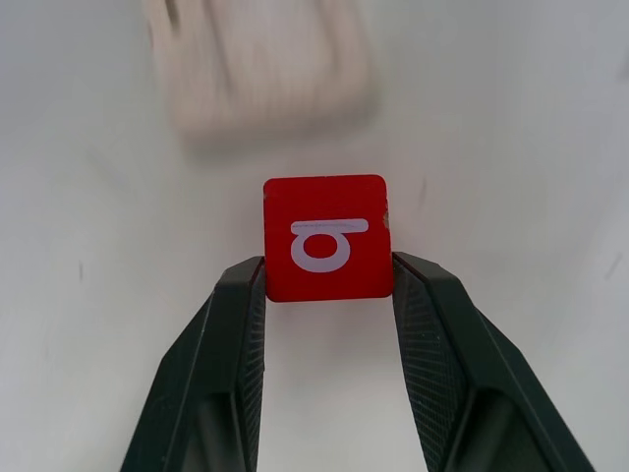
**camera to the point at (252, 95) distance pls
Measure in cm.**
approx. 11.2 cm

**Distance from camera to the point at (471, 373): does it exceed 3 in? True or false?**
false

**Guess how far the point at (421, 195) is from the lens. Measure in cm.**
approx. 11.5 cm

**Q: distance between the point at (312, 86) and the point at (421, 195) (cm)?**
approx. 4.5 cm

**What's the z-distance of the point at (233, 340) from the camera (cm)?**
approx. 6.5 cm

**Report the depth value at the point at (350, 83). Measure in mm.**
approx. 113 mm

